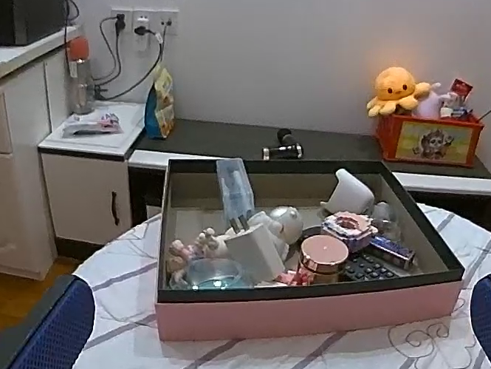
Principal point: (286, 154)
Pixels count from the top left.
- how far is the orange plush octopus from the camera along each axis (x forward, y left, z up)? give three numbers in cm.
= (140.2, -38.1, 17.0)
